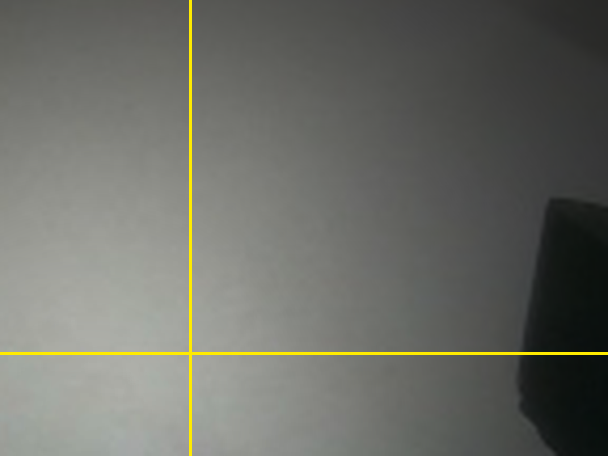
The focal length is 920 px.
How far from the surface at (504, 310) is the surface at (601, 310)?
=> 8.7 cm
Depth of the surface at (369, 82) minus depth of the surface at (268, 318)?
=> 4.6 cm
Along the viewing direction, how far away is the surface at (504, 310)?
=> 18.0 cm
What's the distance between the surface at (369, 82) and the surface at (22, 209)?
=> 8.5 cm
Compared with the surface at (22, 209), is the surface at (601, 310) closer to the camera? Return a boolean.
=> true
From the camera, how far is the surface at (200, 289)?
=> 17.0 cm
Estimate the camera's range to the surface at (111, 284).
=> 16.7 cm
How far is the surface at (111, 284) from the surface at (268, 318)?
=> 2.9 cm
